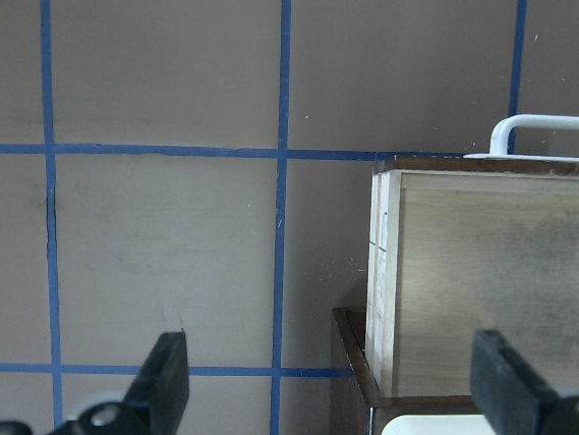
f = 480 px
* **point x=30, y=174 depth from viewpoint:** 0.491 meters
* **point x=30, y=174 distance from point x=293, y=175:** 0.271 meters
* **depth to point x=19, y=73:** 0.480 meters
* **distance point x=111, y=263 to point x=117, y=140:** 0.129 meters
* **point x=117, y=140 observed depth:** 0.489 meters
